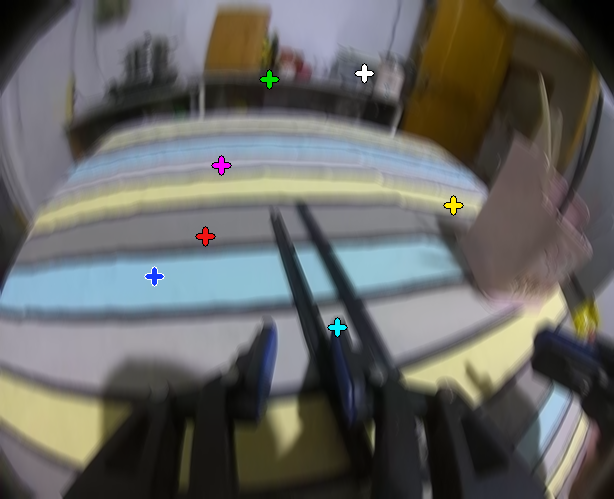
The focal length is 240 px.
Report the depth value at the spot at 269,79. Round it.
The spot at 269,79 sits about 0.75 meters away.
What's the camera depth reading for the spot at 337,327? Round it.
Close to 0.11 meters.
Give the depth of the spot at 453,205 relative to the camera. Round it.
0.27 meters.
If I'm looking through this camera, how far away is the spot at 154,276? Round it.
Its depth is about 0.13 meters.
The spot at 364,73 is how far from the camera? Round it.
That's 0.96 meters.
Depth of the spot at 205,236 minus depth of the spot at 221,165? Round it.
Around -0.07 meters, I think.
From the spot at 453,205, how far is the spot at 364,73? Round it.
~1.23 meters
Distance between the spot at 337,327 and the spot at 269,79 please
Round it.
roughly 1.06 meters
